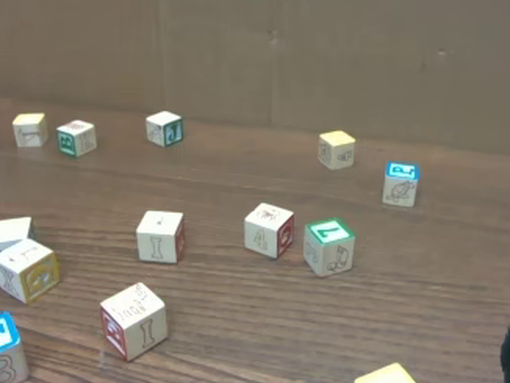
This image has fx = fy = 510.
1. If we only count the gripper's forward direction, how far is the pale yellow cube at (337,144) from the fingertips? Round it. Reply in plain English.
Approx. 16 inches.
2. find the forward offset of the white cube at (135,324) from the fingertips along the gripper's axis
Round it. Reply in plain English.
6 inches forward.
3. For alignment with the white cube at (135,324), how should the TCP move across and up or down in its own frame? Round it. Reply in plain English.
The sideways and vertical offset from the gripper's axis to the white cube at (135,324) is 3 inches to the left and 6 inches down.
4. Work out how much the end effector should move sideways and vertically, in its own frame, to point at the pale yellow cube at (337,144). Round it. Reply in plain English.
It's 3 inches to the right and 6 inches down.
